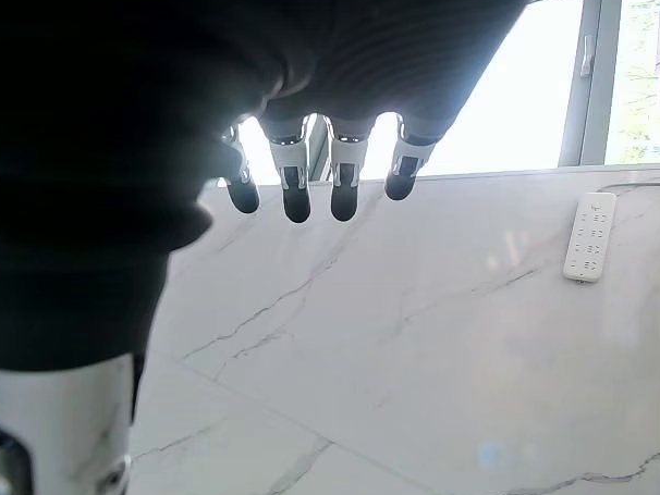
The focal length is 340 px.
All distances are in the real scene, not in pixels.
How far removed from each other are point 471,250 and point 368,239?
1.001 feet

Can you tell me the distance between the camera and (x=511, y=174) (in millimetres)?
966

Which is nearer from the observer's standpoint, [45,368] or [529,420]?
[45,368]

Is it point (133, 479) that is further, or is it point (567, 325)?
point (133, 479)

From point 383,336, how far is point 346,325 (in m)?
0.12

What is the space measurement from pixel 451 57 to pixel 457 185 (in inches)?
40.85

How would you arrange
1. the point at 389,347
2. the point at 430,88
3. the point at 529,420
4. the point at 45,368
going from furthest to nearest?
the point at 389,347, the point at 529,420, the point at 430,88, the point at 45,368

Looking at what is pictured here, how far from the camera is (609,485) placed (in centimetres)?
62.7

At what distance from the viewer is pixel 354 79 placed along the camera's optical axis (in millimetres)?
69

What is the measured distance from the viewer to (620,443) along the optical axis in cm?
64.5

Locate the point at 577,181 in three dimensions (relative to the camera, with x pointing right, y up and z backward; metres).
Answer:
(0.609, 0.161, -0.876)

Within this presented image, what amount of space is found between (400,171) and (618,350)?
2.661 ft

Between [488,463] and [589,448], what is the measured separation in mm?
192

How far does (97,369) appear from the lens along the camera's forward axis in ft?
0.16

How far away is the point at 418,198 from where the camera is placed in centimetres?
107.4

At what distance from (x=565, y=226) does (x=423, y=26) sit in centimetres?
96.4

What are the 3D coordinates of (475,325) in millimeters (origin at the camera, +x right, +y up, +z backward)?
(358, -195, -850)

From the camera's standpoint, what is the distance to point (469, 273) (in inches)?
35.73

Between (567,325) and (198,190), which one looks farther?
(567,325)

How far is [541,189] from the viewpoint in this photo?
91.0 centimetres

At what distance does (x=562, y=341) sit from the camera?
75.6cm

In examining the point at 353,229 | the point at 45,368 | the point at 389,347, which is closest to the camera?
the point at 45,368

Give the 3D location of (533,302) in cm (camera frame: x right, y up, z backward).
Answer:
(47.4, -13.2, -81.5)
